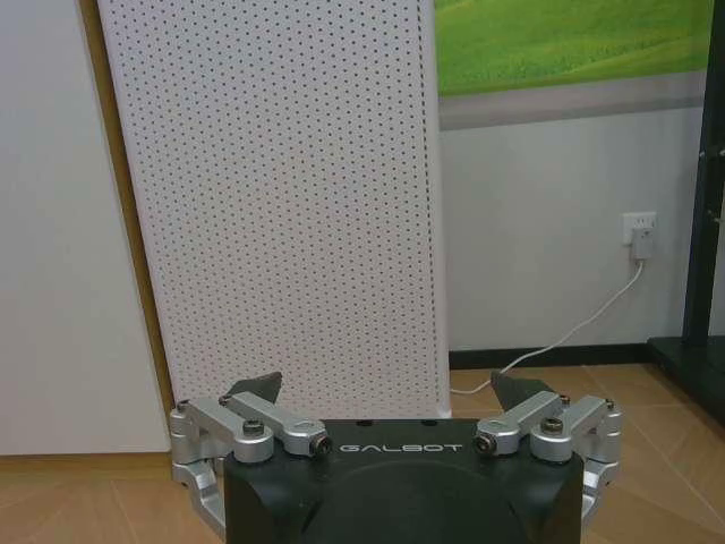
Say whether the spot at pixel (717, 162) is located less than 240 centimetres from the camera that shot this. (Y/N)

Y

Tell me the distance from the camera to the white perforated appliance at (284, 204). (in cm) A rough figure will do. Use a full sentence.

The white perforated appliance at (284, 204) is at a depth of 77 centimetres.

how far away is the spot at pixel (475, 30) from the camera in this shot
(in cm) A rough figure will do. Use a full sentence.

In camera coordinates, the spot at pixel (475, 30) has a depth of 111 centimetres.

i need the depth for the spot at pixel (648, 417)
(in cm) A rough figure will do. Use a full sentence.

From the lens, the spot at pixel (648, 417) is about 102 centimetres away.

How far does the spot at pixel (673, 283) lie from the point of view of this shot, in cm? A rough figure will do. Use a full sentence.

The spot at pixel (673, 283) appears at a camera distance of 122 centimetres.

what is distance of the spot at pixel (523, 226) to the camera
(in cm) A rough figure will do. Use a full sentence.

Measured from the camera, the spot at pixel (523, 226) is 122 centimetres away.

